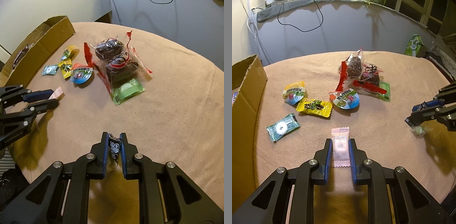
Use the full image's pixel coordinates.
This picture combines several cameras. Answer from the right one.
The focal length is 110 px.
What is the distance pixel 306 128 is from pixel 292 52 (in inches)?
24.13

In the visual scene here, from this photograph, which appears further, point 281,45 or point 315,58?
point 281,45

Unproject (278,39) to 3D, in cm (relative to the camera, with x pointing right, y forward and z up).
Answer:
(-36.7, 41.1, 41.6)

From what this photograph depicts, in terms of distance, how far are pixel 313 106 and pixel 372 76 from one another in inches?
3.96

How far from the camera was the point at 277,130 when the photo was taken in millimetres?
120

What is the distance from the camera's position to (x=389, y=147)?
0.417ft

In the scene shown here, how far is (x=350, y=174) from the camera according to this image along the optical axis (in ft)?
0.34

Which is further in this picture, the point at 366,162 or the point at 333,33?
the point at 333,33

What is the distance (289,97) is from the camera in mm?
141

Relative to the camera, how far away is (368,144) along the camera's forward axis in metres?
0.13

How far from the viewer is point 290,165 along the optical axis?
0.10m

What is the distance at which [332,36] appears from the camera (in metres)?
0.52

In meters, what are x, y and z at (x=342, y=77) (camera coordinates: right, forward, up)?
(-0.002, 0.148, 0.050)

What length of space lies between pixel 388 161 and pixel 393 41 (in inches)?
34.15

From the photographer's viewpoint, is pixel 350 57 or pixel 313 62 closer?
pixel 350 57

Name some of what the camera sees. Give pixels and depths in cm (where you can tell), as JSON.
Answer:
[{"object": "box", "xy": [247, 96]}, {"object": "tabletop", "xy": [394, 72], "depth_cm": 21.9}]

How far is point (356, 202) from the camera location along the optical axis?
3.38 inches

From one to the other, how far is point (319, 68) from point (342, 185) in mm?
203
